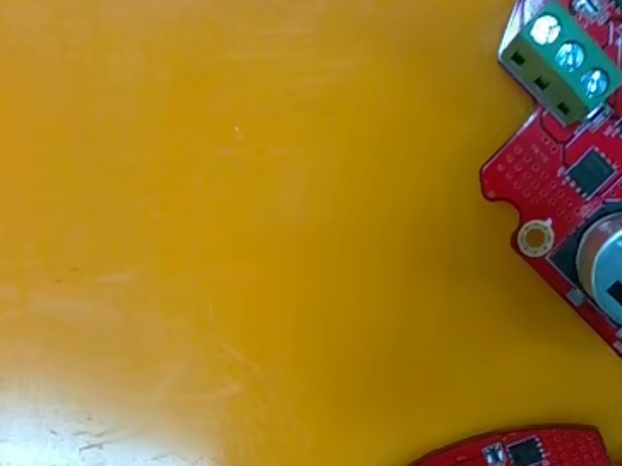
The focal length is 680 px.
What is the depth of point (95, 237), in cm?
11.8
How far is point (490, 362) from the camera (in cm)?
12.9
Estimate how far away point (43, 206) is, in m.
0.12
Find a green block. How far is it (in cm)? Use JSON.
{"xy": [554, 59], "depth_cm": 9.2}
